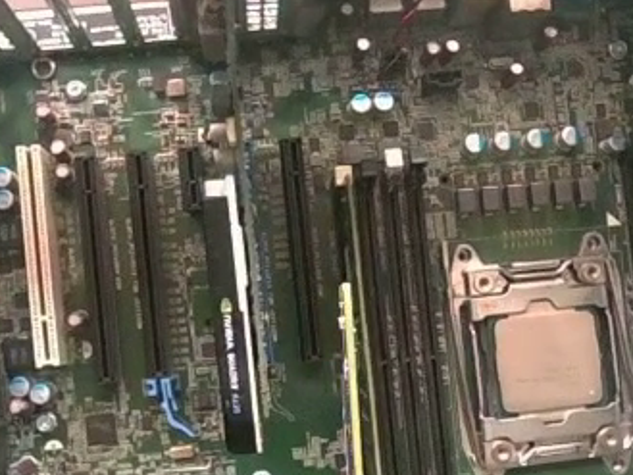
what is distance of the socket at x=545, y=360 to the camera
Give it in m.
About 0.308 m.
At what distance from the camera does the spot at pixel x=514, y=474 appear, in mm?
About 309 mm.
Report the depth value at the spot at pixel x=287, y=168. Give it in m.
About 0.310 m.
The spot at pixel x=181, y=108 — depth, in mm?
About 318 mm.
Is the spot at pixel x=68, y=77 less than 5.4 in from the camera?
No.
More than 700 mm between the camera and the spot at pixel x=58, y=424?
No.
